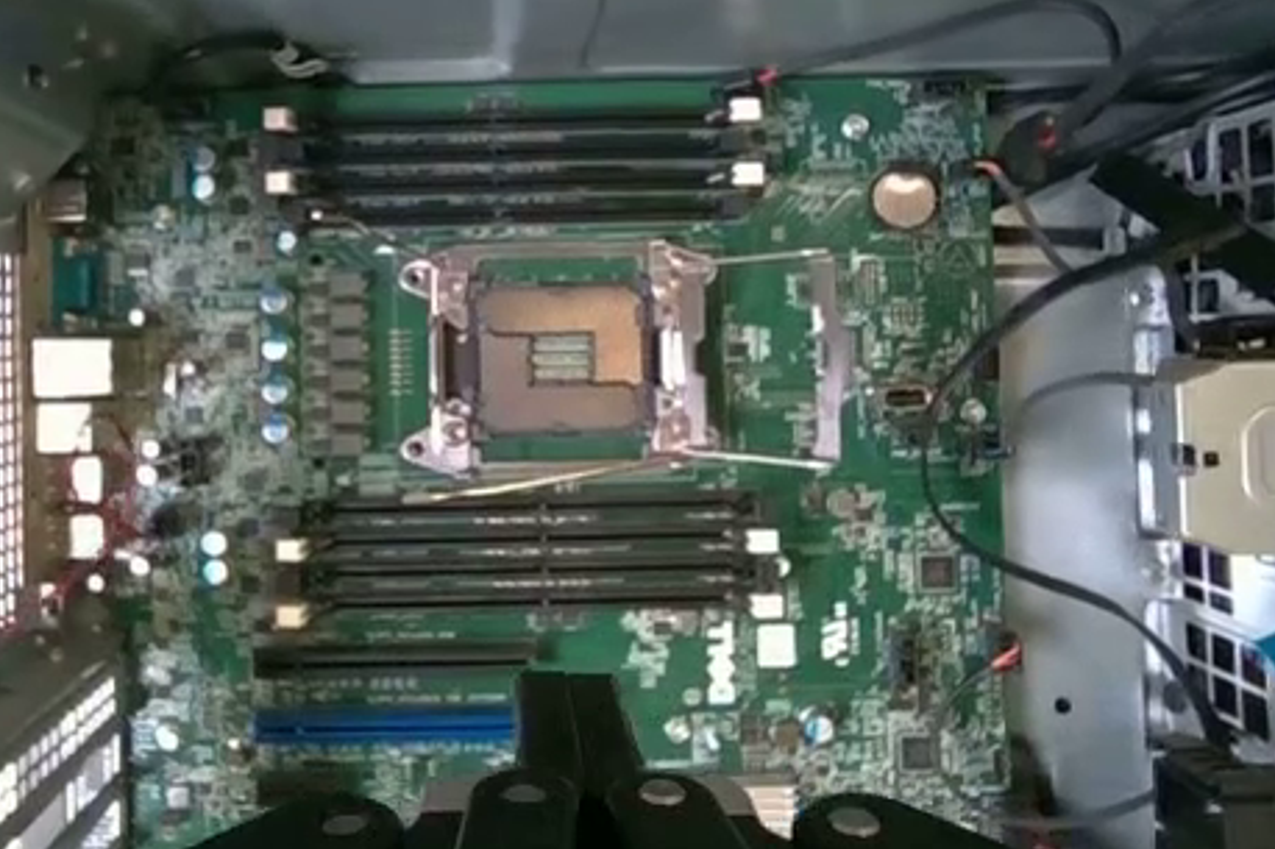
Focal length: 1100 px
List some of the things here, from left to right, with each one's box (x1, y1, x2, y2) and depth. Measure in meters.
blue expansion slot: [253, 707, 515, 746]; 0.347 m
black memory slot: [253, 640, 540, 679]; 0.350 m
black memory slot: [301, 131, 749, 170]; 0.361 m
black memory slot: [303, 106, 727, 142]; 0.360 m
black memory slot: [303, 490, 754, 543]; 0.355 m
black memory slot: [309, 568, 752, 610]; 0.355 m
black memory slot: [312, 164, 727, 200]; 0.361 m
black memory slot: [315, 537, 741, 579]; 0.356 m
black memory slot: [337, 192, 752, 228]; 0.361 m
metal CPU socket: [401, 245, 715, 476]; 0.358 m

